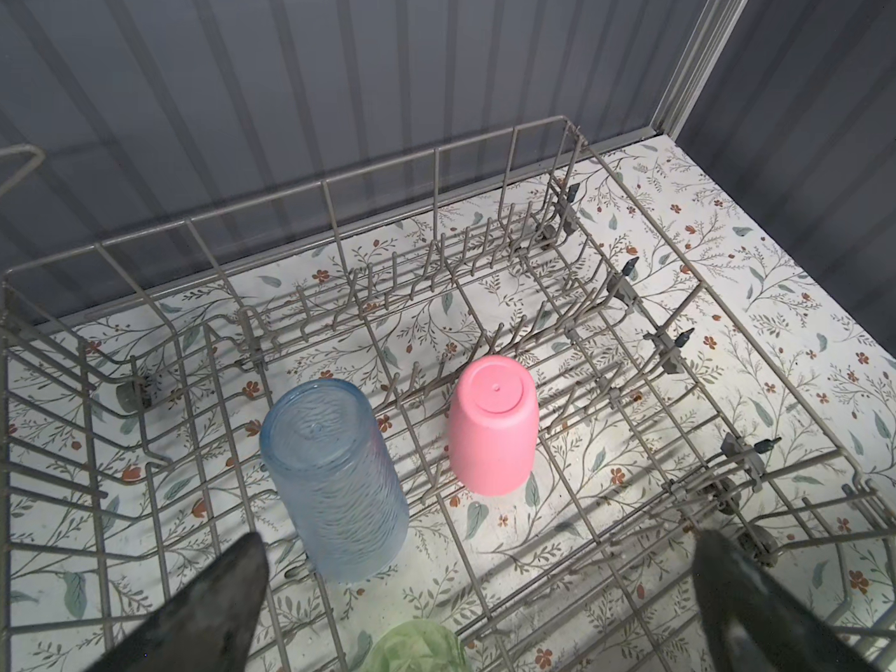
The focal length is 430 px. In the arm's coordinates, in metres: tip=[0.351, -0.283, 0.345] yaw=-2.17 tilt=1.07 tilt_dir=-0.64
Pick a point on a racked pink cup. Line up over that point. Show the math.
Racked pink cup: pixel (493, 410)
Going straight down, the gripper lands at: (444, 611)
Gap right in the picture ~ 0.028 m
Gap up in the picture ~ 0.108 m
Picture right, in the arm's axes = (cos(yaw), sin(yaw)) = (cos(-2.17), sin(-2.17)) = (-0.564, -0.826)
Picture up, in the arm's axes = (-sin(yaw), cos(yaw)) = (0.826, -0.564)
Move = gap right * picture right + gap up * picture up = 0.028 * (-0.564, -0.826) + 0.108 * (0.826, -0.564) = (0.073, -0.084) m
Goal = tip + move = (0.351, -0.283) + (0.073, -0.084) = (0.424, -0.367) m
Length of the move = sqrt(0.073**2 + (-0.084)**2) = 0.111 m
Lined up to begin with (within 0.02 m)? 0.111 >= 0.02, so no
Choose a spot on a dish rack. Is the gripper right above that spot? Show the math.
Dish rack: pixel (133, 479)
Going straight down, the gripper lands at: (444, 611)
Gap right in the picture ~ -0.289 m
Gap up in the picture ~ 0.096 m
Picture right, in the arm's axes = (cos(yaw), sin(yaw)) = (cos(-2.17), sin(-2.17)) = (-0.564, -0.826)
Picture up, in the arm's axes = (-sin(yaw), cos(yaw)) = (0.826, -0.564)
Move = gap right * picture right + gap up * picture up = -0.289 * (-0.564, -0.826) + 0.096 * (0.826, -0.564) = (0.242, 0.185) m
Goal = tip + move = (0.351, -0.283) + (0.242, 0.185) = (0.593, -0.098) m
Length of the move = sqrt(0.242**2 + 0.185**2) = 0.305 m
Lined up (within 0.02 m)? 0.305 >= 0.02, so no
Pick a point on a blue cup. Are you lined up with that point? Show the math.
Blue cup: pixel (320, 439)
Going straight down, the gripper lands at: (444, 611)
Gap right in the picture ~ -0.080 m
Gap up in the picture ~ 0.074 m
Picture right, in the arm's axes = (cos(yaw), sin(yaw)) = (cos(-2.17), sin(-2.17)) = (-0.564, -0.826)
Picture up, in the arm's axes = (-sin(yaw), cos(yaw)) = (0.826, -0.564)
Move = gap right * picture right + gap up * picture up = -0.080 * (-0.564, -0.826) + 0.074 * (0.826, -0.564) = (0.106, 0.024) m
Goal = tip + move = (0.351, -0.283) + (0.106, 0.024) = (0.457, -0.259) m
Length of the move = sqrt(0.106**2 + 0.024**2) = 0.109 m
Lined up (within 0.02 m)? 0.109 >= 0.02, so no
